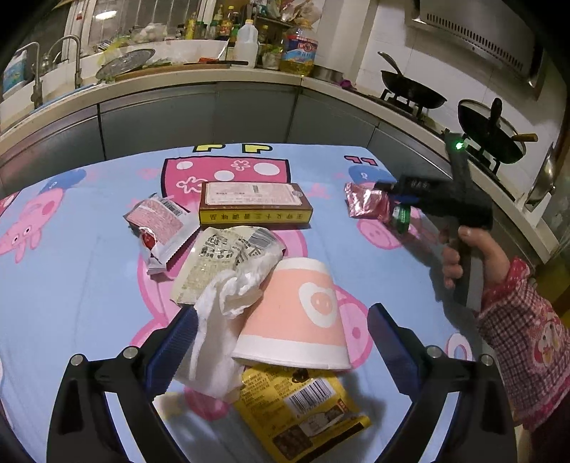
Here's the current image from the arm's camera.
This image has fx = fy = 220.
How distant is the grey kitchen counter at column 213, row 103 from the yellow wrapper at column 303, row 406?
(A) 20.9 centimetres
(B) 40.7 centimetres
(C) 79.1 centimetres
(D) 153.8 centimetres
C

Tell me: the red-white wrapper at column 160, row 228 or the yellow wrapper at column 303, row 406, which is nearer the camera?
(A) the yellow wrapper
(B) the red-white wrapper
A

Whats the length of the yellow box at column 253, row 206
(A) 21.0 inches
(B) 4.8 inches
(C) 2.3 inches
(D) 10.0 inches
B

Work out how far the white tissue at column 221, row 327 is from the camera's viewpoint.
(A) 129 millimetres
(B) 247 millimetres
A

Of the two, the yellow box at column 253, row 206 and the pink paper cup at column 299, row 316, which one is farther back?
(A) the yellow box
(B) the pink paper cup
A

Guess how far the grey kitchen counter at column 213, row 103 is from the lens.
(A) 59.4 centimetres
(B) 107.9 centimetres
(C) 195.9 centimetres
A

